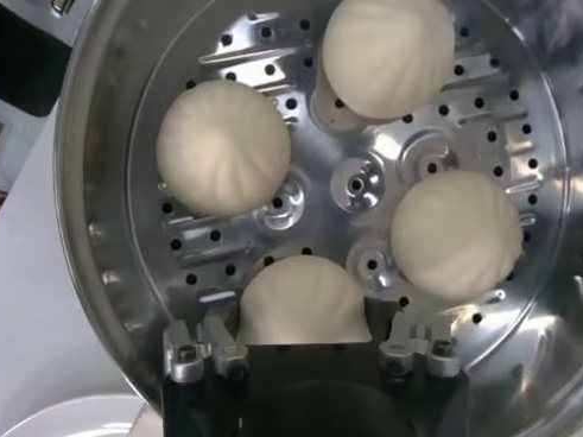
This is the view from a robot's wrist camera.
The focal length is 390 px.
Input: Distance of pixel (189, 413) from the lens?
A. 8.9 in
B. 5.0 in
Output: B
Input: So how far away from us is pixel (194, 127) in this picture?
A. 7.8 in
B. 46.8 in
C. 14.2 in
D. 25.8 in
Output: A
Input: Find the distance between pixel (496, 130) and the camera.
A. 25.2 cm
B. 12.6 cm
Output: A
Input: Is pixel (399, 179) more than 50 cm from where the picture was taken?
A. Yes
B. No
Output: B
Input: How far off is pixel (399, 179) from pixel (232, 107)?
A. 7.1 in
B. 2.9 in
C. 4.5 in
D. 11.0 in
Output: C
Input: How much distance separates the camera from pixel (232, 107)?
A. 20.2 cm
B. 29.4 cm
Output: A
